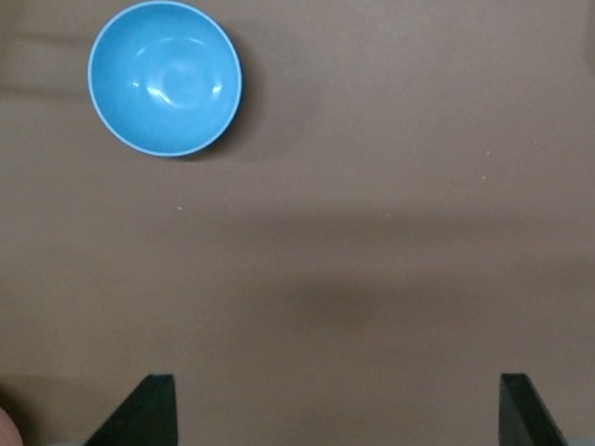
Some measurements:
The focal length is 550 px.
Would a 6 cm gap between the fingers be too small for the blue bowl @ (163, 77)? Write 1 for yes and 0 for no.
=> 1
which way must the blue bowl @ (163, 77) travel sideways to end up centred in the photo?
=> right
